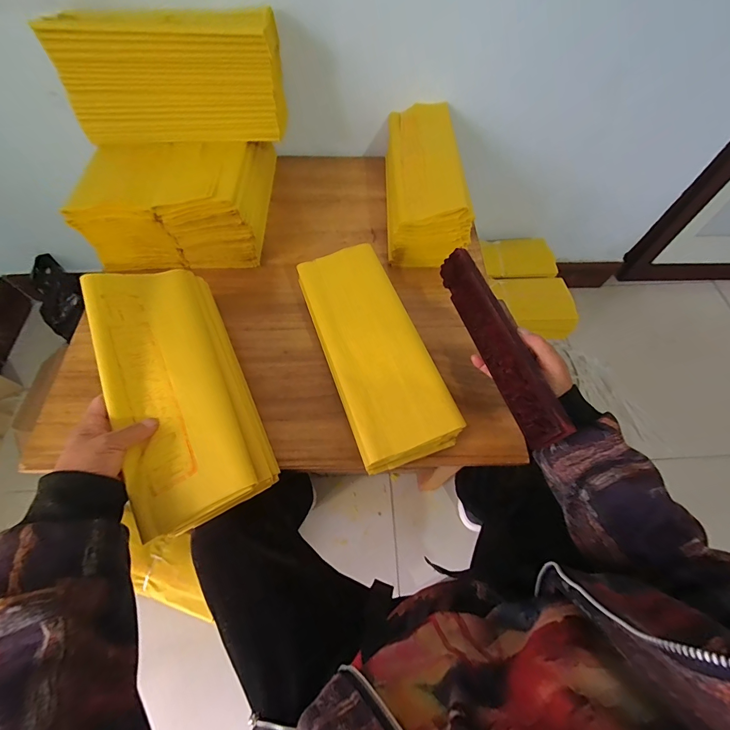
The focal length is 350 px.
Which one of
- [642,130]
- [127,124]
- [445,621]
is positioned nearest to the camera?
[445,621]

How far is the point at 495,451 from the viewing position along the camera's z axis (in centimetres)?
47.5

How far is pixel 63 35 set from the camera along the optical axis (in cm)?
49.2

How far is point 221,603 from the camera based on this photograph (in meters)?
0.414

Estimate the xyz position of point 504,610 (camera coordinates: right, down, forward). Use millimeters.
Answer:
(127, 225, 322)

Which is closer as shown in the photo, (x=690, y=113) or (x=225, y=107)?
(x=225, y=107)

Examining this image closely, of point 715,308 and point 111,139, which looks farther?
point 715,308

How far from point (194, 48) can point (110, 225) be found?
284 mm

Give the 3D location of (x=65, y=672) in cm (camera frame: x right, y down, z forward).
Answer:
(-19.4, 20.0, 22.9)

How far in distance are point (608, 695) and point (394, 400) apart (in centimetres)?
29.7

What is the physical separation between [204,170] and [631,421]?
1191 mm

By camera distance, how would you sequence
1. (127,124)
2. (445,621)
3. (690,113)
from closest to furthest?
(445,621) < (127,124) < (690,113)

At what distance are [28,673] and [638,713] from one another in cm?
35.9

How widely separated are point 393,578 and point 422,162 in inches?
33.93

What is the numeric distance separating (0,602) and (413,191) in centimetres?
64.8

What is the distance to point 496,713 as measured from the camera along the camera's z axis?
218 millimetres

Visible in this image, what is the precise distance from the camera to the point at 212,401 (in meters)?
0.389

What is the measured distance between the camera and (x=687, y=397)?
1217mm

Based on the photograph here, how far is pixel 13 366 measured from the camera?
102.0 centimetres

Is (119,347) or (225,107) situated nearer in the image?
(119,347)

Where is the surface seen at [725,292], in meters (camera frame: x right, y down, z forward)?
(1.224, -0.244, 1.194)

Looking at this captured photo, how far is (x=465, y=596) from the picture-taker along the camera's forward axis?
36.3cm

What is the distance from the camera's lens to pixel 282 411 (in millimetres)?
501
